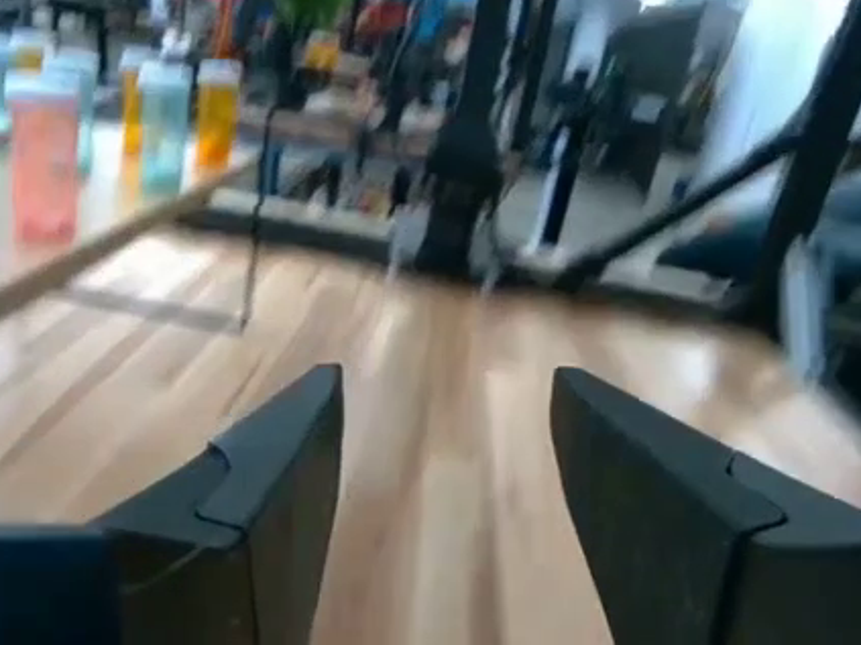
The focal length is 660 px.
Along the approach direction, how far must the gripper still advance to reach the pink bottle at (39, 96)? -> 15.8 centimetres.
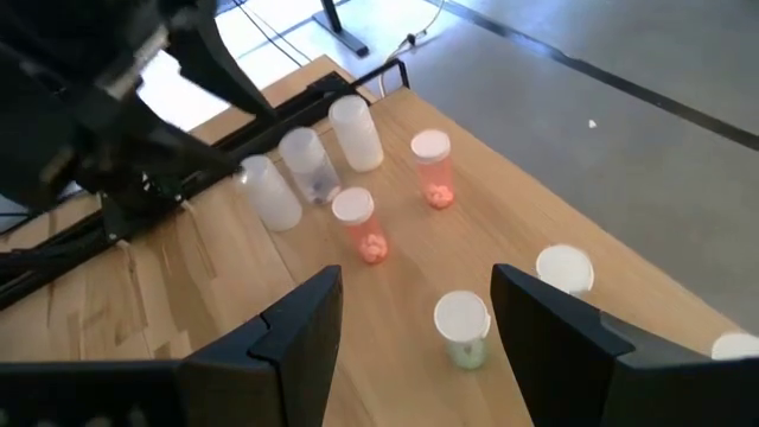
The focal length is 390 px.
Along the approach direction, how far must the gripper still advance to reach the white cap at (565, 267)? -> 7.1 centimetres.
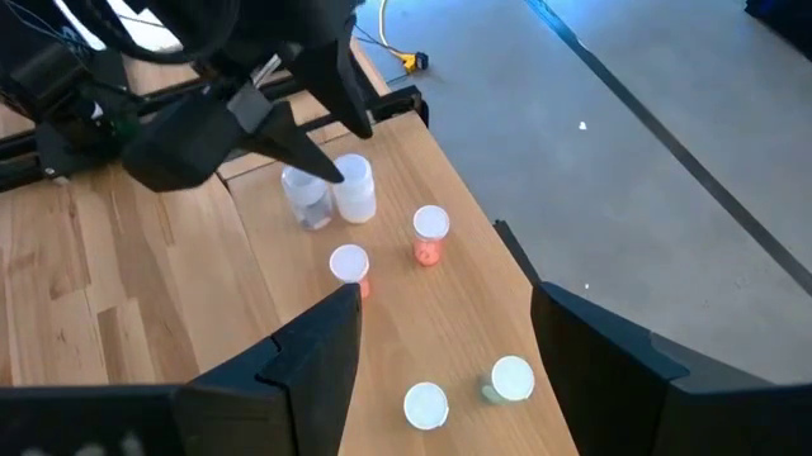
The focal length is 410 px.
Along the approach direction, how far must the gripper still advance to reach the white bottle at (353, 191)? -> 22.5 centimetres.
